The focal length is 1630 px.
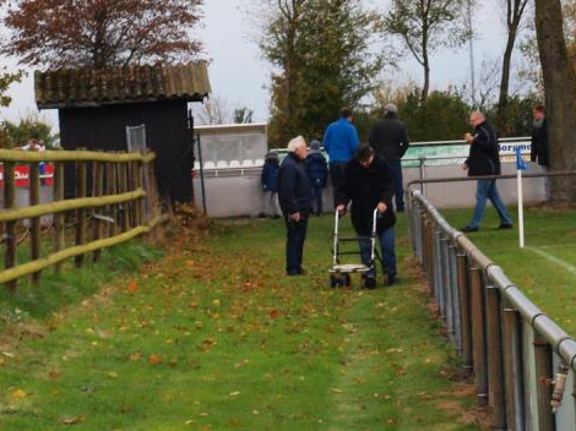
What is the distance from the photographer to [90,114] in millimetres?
28333

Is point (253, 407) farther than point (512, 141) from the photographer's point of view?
No

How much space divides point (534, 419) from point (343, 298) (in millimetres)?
10182

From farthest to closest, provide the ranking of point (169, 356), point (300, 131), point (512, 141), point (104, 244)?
point (300, 131) > point (512, 141) > point (104, 244) > point (169, 356)

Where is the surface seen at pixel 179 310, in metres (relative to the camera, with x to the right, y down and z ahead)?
(-1.03, 0.90, 15.54)

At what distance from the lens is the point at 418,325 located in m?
14.5

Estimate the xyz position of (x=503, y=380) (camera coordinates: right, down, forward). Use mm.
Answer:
(1135, 870, 8600)

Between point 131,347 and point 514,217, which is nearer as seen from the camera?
point 131,347

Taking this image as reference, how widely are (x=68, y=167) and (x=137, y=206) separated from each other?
4190 millimetres

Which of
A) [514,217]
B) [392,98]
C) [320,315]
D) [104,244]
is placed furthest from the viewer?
[392,98]

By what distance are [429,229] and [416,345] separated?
2.91 metres

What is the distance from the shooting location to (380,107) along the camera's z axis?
66858 millimetres

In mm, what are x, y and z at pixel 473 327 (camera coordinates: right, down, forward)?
(1144, 691, 10035)

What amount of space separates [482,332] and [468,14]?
191 ft

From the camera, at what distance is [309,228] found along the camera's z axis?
28.2 m

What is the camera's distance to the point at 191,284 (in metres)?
18.1

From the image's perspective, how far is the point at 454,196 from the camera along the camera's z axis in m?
30.1

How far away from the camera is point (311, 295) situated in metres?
17.4

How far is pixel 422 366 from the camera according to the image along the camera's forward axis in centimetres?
1196

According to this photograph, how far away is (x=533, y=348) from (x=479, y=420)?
9.22ft

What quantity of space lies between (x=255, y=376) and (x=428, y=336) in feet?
8.27

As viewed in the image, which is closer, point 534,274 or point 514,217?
point 534,274

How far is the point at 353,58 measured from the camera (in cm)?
6523
